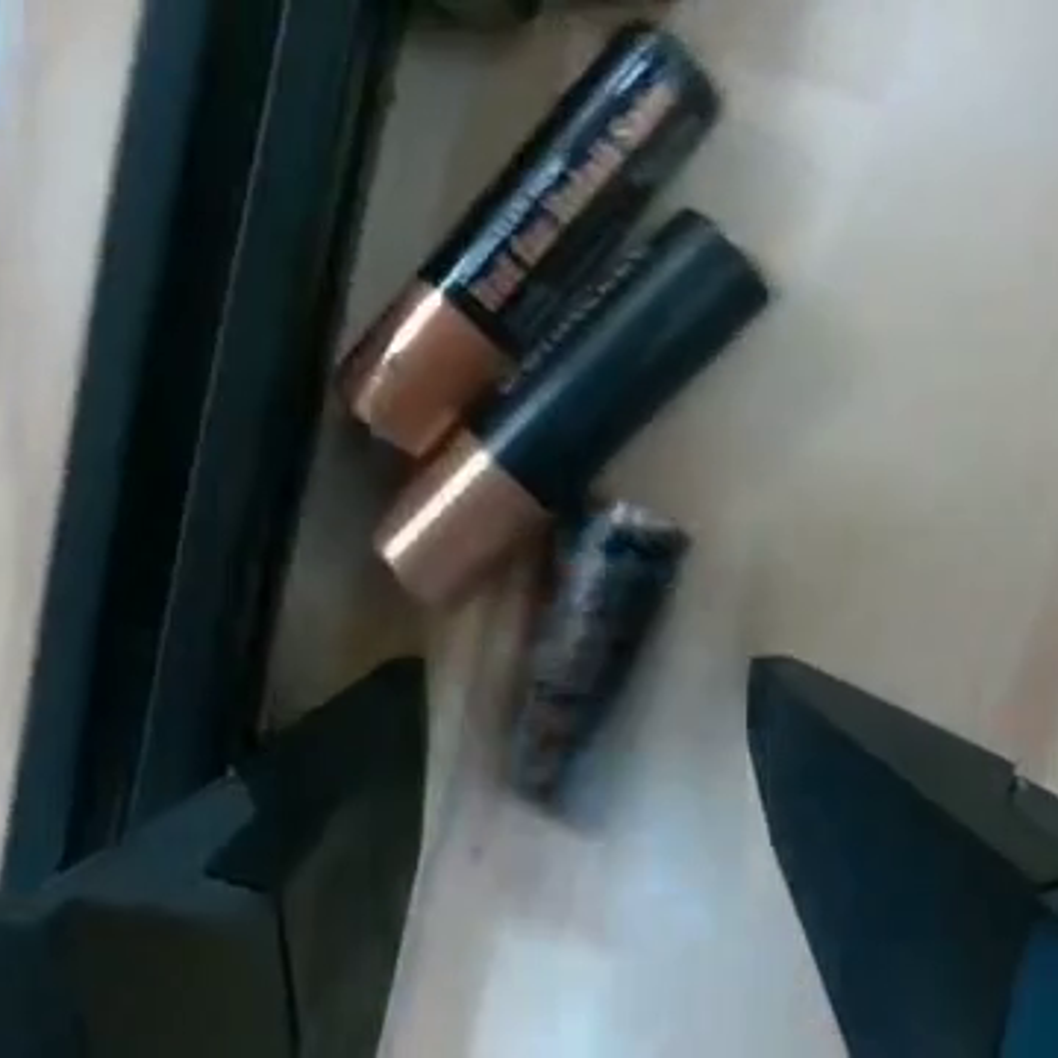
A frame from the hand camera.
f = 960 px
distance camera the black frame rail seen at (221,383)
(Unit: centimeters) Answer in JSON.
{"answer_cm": 9.6}
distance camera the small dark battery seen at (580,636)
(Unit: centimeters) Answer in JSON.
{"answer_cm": 10.4}
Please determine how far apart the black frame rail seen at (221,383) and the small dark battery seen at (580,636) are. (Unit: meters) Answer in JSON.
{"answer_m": 0.046}
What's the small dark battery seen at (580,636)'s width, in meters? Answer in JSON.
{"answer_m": 0.012}
